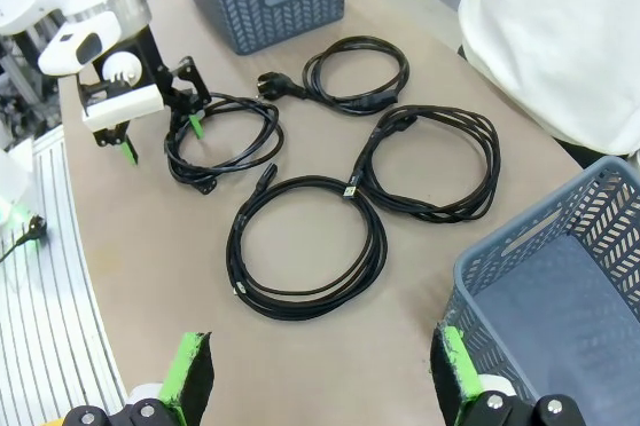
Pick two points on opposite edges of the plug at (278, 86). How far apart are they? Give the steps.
Real span ≈ 5.8 cm
Edges: (257, 86), (299, 86)
Span in pixels = 299 - 257 = 42 px
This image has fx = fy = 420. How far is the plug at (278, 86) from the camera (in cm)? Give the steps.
Depth = focal length * real span / span in pixels = 420 * 5.8 / 42 = 58.0 cm
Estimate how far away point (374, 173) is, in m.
0.465
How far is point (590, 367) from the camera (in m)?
0.342
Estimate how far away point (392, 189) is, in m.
0.469
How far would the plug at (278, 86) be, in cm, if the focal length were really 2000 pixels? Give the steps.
Depth = focal length * real span / span in pixels = 2000 * 5.8 / 42 = 276.2 cm
